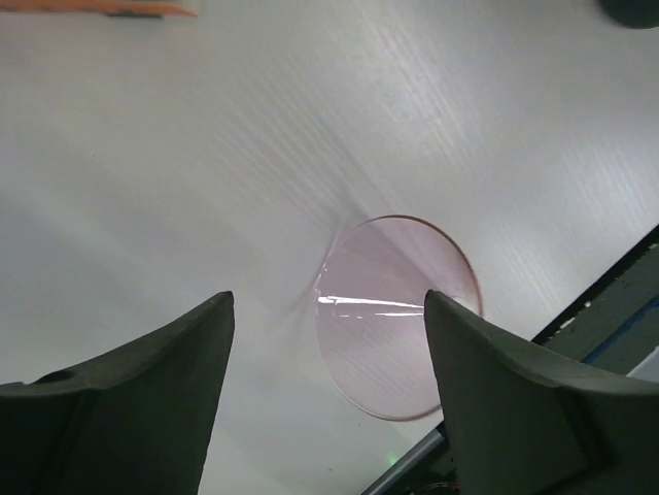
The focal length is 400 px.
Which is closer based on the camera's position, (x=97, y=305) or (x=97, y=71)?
(x=97, y=71)

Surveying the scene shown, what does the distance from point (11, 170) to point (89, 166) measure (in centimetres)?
3.5

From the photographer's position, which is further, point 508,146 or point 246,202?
point 508,146

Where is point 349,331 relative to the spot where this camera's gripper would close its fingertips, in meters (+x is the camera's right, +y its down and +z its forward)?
(0.014, 0.041, 0.143)

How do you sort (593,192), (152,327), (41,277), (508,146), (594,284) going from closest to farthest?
(41,277) → (152,327) → (508,146) → (593,192) → (594,284)

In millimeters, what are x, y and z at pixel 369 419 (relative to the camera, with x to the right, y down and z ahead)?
(30, 139, 331)

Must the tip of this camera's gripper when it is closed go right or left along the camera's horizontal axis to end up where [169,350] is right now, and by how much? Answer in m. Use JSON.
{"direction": "left", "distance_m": 0.035}

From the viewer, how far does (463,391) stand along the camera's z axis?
0.348 ft

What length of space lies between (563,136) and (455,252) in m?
0.11

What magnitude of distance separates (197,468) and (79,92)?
18.3cm

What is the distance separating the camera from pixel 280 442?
31.3cm

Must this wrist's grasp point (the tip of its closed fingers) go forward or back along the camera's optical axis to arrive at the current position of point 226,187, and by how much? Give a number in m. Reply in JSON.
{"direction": "forward", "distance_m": 0.082}

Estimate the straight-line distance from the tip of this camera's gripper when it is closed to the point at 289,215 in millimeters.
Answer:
109

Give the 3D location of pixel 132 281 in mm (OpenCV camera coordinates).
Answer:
(-118, 18, 235)

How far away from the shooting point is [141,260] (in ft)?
0.76

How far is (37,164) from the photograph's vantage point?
7.91 inches

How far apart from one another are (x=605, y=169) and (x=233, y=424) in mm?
341

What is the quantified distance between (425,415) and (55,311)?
11.33 inches

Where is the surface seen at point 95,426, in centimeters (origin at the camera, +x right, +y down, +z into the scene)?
(-3.8, 2.8, 6.3)

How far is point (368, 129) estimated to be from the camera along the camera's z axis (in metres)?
0.24

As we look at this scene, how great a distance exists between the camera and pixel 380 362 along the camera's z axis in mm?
312

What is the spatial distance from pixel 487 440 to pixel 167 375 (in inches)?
2.91

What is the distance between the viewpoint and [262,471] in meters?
0.32

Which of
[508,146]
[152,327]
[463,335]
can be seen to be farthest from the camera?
[508,146]

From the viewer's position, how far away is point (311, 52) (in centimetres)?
21.8

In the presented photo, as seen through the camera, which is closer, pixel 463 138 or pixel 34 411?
pixel 34 411

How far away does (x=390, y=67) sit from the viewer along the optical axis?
0.23 metres
